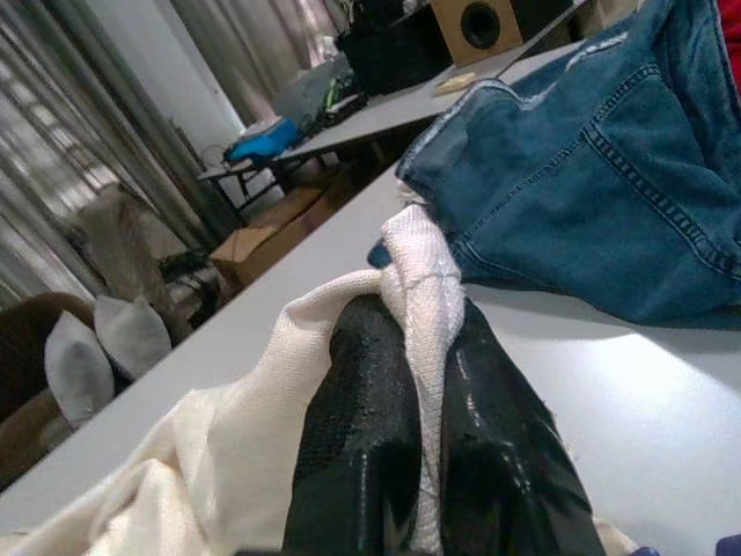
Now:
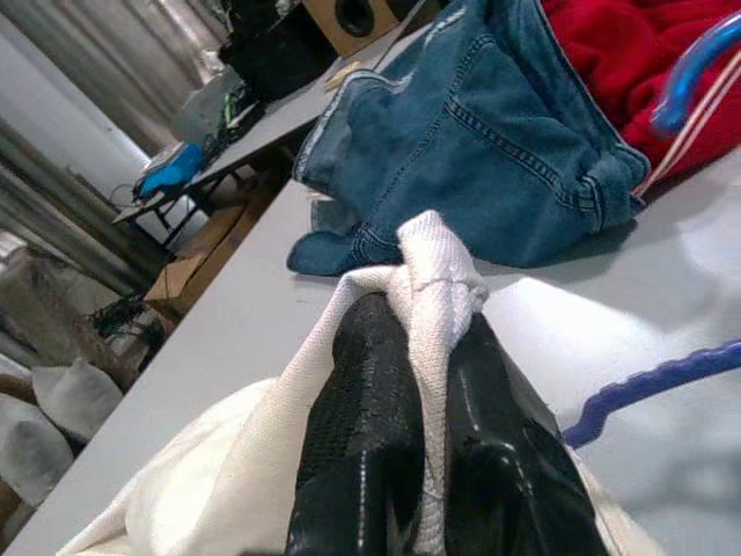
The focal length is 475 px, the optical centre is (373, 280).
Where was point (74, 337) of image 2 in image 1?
[141, 276]
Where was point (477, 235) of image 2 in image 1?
[589, 275]
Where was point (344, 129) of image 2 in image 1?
[460, 135]
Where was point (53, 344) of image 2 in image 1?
[121, 278]
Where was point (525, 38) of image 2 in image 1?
[695, 78]
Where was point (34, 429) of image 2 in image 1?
[87, 351]
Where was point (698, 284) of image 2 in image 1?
out of view
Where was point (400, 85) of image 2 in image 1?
[529, 102]
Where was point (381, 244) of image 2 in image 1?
[477, 261]
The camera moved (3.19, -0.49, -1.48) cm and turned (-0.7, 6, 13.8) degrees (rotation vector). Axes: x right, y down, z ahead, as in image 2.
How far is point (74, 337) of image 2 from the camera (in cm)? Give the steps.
Match in image 1: (141, 276)
Lens distortion: small
Without the rotation = (141, 276) rotated by (0.7, -6, -13.8) degrees = (82, 335)
Shift in x = 82 − 74 = 8 px, too small to triangulate
Estimated depth ≈ 123.6 cm
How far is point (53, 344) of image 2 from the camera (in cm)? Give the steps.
Match in image 1: (121, 278)
Lens distortion: small
Without the rotation = (121, 278) rotated by (0.7, -6, -13.8) degrees = (61, 342)
Shift in x = 61 − 53 = 8 px, too small to triangulate
Estimated depth ≈ 125.7 cm
